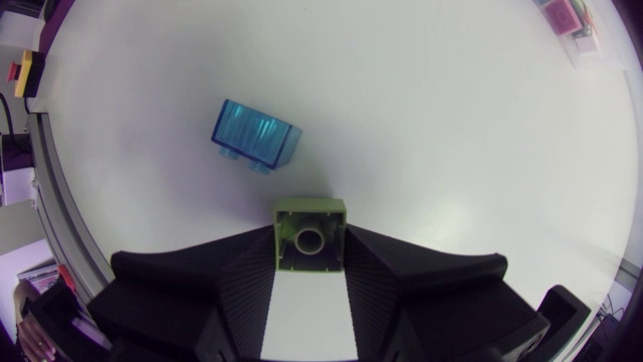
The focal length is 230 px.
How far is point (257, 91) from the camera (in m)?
0.117
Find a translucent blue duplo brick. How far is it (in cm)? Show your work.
Location: (255, 136)
Opposite edges: (247, 157), (264, 114)
Size in pixels = sqrt((264 - 247)^2 + (157 - 114)^2) = 46 px
True size: about 1.8 cm
Distance = focal length * true size / size in pixels = 230 * 1.8 / 46 = 9.0 cm
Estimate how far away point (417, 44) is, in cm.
10.7
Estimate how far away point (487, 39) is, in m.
0.101
